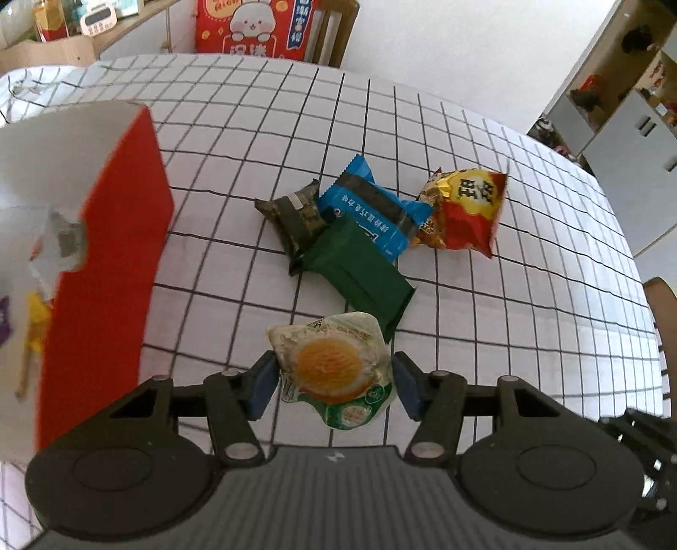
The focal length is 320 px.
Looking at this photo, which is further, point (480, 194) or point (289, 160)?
point (289, 160)

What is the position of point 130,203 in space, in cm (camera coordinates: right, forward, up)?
(-12.4, 15.9, 4.7)

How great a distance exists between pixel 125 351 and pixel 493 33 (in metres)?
1.204

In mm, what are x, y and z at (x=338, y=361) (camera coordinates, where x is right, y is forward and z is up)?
(1, 131, -33)

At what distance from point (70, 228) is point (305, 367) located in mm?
130

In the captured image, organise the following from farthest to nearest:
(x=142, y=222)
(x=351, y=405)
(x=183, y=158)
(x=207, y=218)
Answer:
(x=183, y=158)
(x=207, y=218)
(x=142, y=222)
(x=351, y=405)

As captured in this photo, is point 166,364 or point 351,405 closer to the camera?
point 351,405

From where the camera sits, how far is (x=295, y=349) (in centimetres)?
13.1

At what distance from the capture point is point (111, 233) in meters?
0.140

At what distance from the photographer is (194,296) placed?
216mm

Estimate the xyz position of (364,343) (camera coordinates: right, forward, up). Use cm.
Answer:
(1.3, 13.5, -2.7)

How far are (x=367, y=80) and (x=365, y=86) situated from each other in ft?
0.069

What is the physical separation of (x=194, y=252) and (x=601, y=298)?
0.476 m

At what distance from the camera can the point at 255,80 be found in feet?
1.140

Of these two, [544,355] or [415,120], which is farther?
[415,120]

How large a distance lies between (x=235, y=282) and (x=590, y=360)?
1.233ft

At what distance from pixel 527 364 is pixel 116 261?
0.329m

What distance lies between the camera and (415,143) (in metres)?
0.344

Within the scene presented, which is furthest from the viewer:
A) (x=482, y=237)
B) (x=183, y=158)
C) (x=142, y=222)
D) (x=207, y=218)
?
(x=183, y=158)

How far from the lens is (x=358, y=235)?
22.0 centimetres

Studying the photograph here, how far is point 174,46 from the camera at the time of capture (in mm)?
582

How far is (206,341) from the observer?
0.672ft

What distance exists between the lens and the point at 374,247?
22.9 cm
